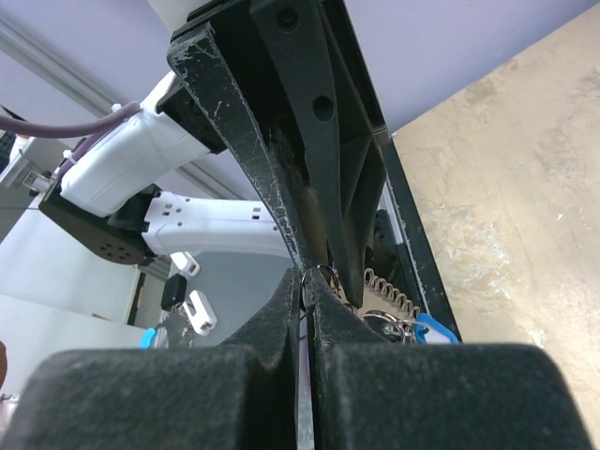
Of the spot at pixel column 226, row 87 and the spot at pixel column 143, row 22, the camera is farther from the spot at pixel column 143, row 22.
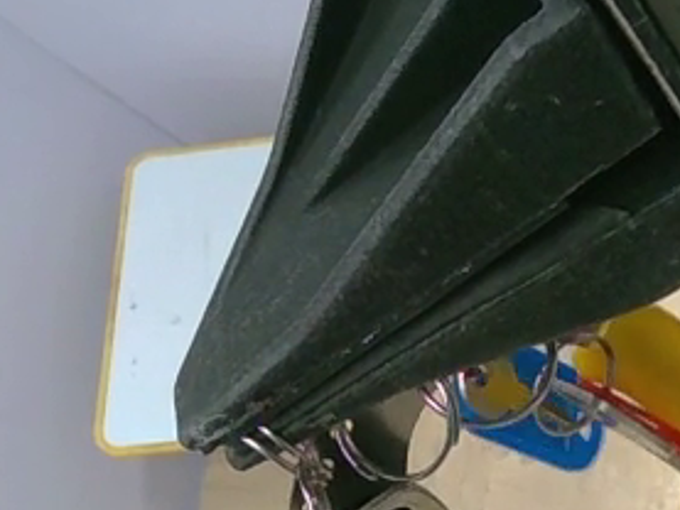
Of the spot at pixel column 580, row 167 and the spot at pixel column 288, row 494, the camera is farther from the spot at pixel column 288, row 494.
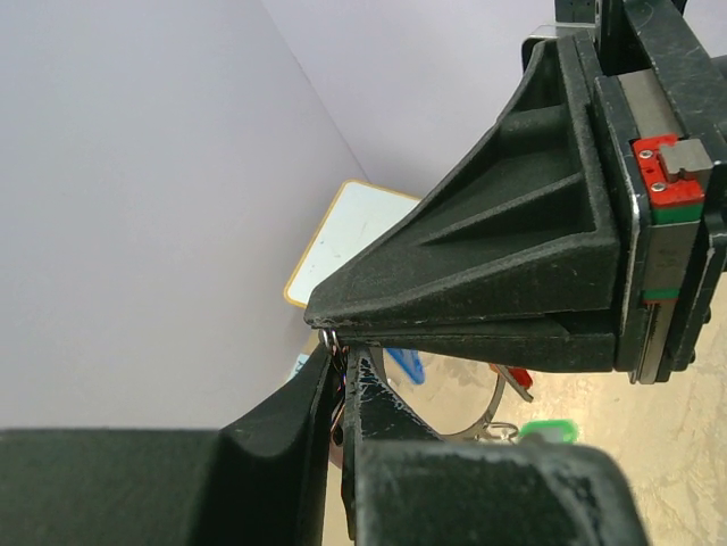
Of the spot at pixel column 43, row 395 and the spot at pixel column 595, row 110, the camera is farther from the spot at pixel column 43, row 395.
